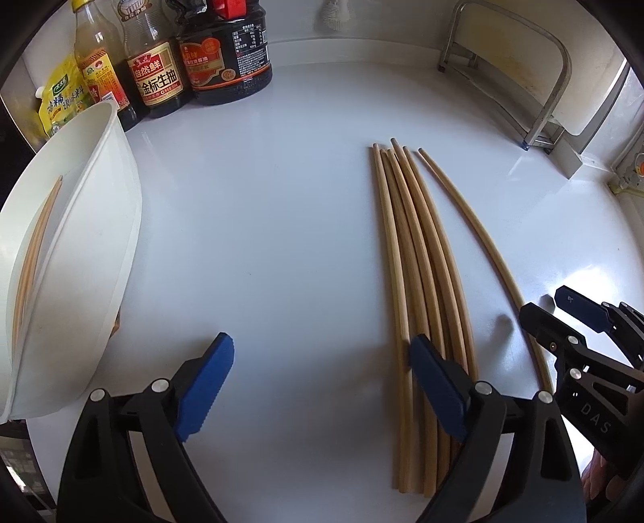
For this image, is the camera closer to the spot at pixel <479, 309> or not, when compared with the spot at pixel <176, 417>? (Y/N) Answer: N
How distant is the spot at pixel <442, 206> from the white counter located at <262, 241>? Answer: about 0.124 metres
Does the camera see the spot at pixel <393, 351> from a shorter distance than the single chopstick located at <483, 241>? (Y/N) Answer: Y
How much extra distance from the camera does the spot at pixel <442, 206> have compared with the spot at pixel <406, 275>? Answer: about 0.021 metres
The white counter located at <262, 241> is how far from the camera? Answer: about 0.143 metres
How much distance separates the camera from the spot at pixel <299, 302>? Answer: about 0.129 metres
